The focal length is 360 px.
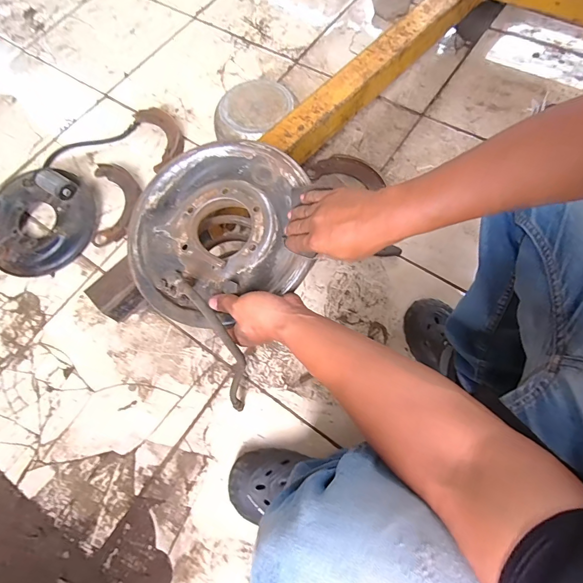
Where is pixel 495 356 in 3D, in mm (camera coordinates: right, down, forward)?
(303, 96, 541)

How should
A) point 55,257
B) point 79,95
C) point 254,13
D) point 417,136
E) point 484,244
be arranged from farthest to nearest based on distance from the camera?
point 254,13
point 79,95
point 417,136
point 55,257
point 484,244

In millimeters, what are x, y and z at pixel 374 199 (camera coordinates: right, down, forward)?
(83, -93, 362)

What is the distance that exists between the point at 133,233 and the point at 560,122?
488 millimetres

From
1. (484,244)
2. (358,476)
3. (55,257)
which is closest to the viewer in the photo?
(358,476)

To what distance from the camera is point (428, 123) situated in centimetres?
93.4

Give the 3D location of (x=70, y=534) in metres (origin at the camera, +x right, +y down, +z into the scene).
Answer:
(-0.389, 0.427, 0.630)

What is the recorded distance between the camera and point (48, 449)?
0.679 metres

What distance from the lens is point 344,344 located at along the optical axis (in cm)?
34.8

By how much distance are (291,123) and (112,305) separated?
0.498 m

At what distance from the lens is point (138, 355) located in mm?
736

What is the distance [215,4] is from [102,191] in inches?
30.29

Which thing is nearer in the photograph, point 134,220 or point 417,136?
point 134,220

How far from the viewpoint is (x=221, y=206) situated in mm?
506

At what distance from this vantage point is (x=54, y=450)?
26.69 inches

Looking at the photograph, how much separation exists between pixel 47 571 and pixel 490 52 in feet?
5.161

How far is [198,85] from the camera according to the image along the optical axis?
39.90 inches

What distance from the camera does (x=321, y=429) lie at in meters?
0.671

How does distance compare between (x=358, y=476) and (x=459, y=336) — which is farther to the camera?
(x=459, y=336)

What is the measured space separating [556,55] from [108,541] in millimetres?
1547

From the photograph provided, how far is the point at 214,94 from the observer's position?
3.277 ft

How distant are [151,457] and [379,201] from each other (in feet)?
2.017

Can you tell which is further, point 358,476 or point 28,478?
point 28,478
